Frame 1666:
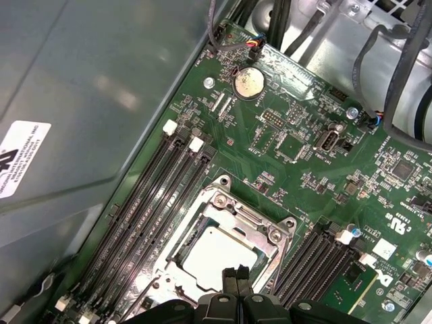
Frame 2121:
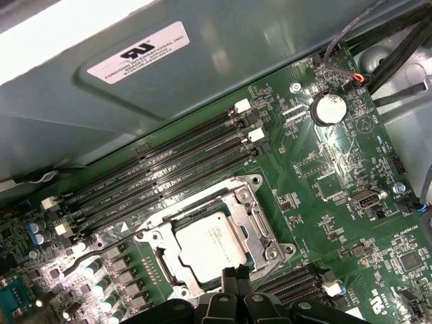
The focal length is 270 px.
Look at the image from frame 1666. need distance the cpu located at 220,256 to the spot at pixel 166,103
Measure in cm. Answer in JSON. {"value_cm": 11.4}
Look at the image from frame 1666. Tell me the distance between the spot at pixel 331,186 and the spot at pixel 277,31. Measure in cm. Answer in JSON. {"value_cm": 11.7}
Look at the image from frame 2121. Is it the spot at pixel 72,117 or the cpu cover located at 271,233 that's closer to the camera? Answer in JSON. {"value": "spot at pixel 72,117"}
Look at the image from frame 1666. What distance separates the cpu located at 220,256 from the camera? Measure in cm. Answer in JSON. {"value_cm": 18.6}
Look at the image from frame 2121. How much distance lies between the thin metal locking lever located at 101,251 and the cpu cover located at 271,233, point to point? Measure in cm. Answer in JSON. {"value_cm": 12.4}
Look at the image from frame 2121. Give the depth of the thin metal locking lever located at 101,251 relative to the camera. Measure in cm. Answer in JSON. {"value_cm": 19.4}
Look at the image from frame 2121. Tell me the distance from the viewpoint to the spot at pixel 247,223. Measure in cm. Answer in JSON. {"value_cm": 18.6}
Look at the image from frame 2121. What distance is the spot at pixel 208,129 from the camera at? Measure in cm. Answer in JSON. {"value_cm": 18.7}
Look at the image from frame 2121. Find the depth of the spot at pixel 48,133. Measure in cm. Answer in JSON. {"value_cm": 11.1}
